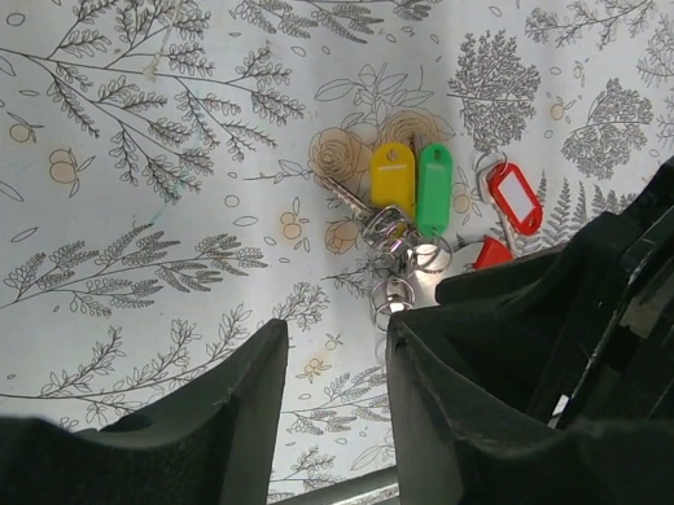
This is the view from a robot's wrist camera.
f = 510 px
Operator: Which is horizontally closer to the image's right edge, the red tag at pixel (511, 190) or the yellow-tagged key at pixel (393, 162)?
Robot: The red tag.
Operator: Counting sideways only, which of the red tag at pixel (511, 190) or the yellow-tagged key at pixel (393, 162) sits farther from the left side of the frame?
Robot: The red tag.
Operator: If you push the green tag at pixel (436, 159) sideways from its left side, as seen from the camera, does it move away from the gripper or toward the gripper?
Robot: Away from the gripper.
